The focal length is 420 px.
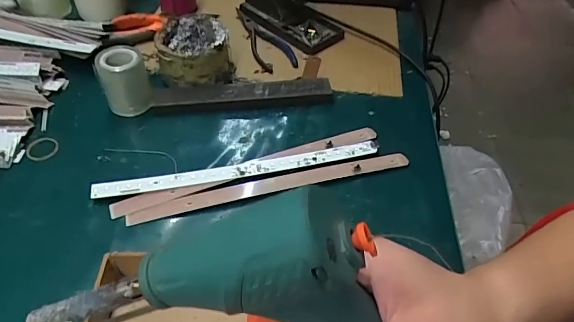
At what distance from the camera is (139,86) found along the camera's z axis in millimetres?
468

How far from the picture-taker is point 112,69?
452 mm

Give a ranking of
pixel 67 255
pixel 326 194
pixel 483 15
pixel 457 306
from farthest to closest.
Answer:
1. pixel 483 15
2. pixel 326 194
3. pixel 67 255
4. pixel 457 306

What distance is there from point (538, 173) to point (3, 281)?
1.612 metres

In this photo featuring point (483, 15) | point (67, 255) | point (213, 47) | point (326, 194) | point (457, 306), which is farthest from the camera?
point (483, 15)

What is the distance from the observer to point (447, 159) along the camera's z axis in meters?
0.812

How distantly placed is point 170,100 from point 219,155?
3.75 inches

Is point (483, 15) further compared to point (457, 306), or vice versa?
point (483, 15)

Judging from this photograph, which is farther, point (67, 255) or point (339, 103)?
point (339, 103)

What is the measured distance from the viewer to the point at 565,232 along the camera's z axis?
336mm

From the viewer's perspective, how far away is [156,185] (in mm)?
412

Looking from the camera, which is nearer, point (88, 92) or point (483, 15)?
point (88, 92)

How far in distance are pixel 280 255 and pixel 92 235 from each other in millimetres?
277

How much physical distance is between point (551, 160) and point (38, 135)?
1633 millimetres

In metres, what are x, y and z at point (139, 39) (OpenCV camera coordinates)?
(-0.204, -0.169, 0.586)

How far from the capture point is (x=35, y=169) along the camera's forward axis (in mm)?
434

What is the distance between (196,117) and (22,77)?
21.1 cm

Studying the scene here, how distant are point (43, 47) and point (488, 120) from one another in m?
1.571

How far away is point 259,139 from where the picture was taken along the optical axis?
468 millimetres

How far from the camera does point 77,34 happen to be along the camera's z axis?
0.565m

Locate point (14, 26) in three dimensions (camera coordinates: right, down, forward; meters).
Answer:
(-0.356, -0.176, 0.553)

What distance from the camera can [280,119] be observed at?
0.496 m

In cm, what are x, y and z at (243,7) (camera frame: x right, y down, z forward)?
(-6.6, -23.5, 65.0)
